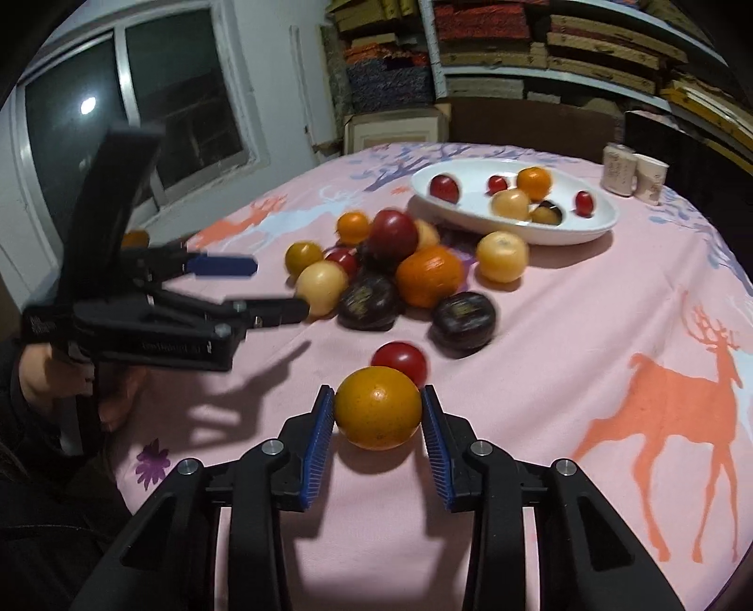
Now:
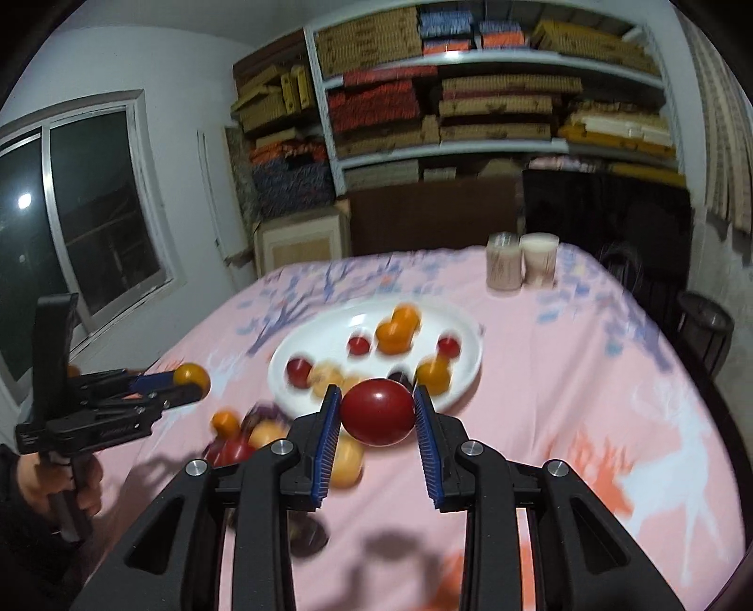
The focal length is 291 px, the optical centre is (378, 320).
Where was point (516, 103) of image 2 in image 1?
[623, 51]
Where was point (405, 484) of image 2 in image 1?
[569, 292]
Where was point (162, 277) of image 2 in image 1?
[244, 156]
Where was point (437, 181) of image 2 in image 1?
[542, 102]
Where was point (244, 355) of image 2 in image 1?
[362, 191]
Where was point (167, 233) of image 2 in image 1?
[255, 116]
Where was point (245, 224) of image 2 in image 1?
[336, 116]
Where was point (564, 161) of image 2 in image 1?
[664, 119]
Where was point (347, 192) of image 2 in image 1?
[447, 97]
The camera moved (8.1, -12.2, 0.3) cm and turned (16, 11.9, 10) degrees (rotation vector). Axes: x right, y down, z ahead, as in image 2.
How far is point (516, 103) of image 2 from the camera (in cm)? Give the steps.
Match in image 1: (623, 51)
Lens distortion: too large to triangulate
Estimated depth ~ 90.1 cm
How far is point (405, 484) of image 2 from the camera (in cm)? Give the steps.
Match in image 1: (569, 292)
Lens distortion: too large to triangulate
Estimated depth ~ 21.2 cm
